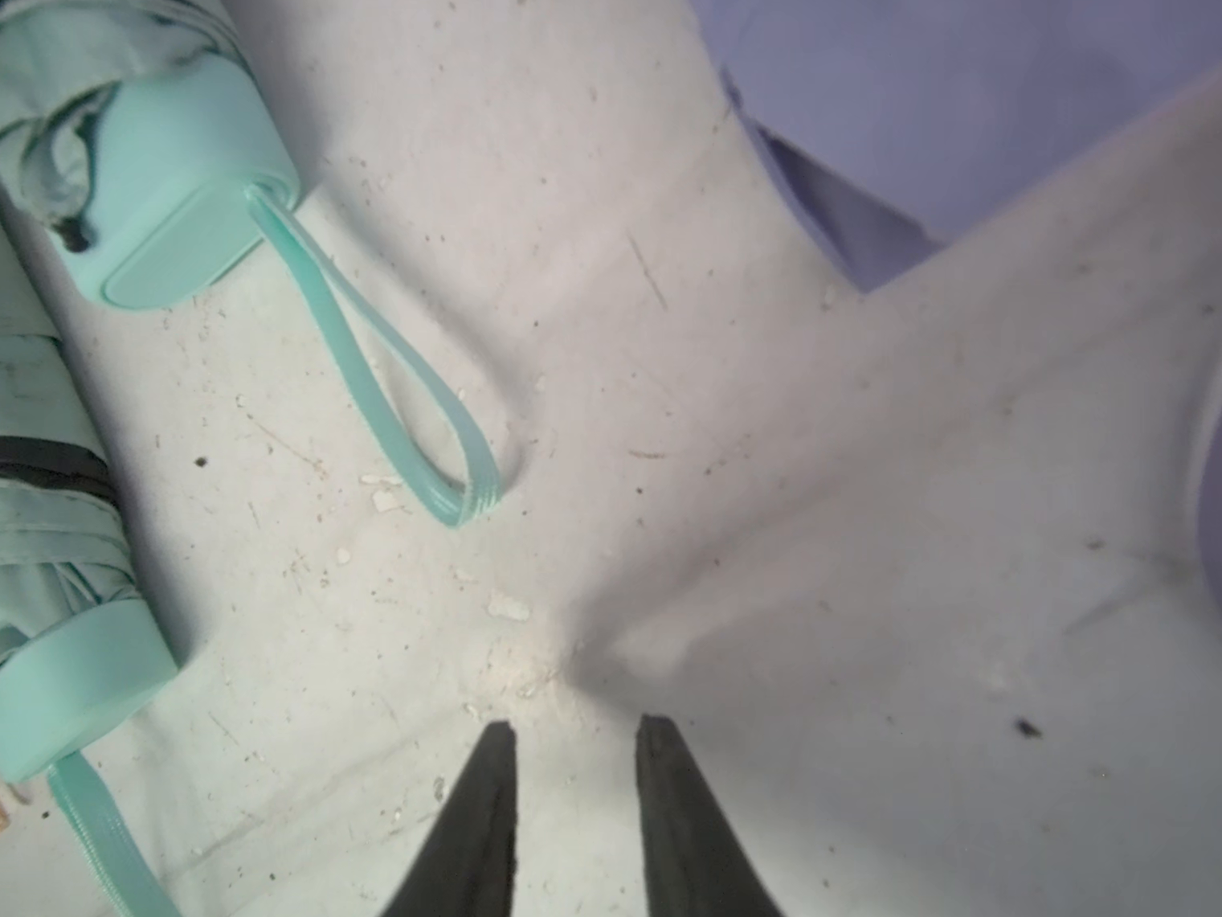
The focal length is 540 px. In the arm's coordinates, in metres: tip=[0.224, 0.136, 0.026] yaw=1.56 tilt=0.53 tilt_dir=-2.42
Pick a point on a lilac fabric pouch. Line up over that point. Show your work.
Lilac fabric pouch: at (918, 88)
Going straight down, the gripper lands at: (603, 713)
Gap right in the image ≈ 0.044 m
Gap up in the image ≈ 0.087 m
Image right, in the arm's axes = (cos(yaw), sin(yaw)) = (cos(1.56), sin(1.56)) = (0.011, 1.000)
Image up, in the arm's axes = (-sin(yaw), cos(yaw)) = (-1.000, 0.011)
Move = gap right × image right + gap up × image up = 0.044 × (0.011, 1.000) + 0.087 × (-1.000, 0.011) = (-0.087, 0.045) m
New position = tip + move = (0.224, 0.136) + (-0.087, 0.045) = (0.137, 0.181) m
Length of the move = √((-0.087)² + 0.045²) = 0.098 m
Lined up to begin with (within 0.02 m)? 0.098 ≥ 0.02, so no
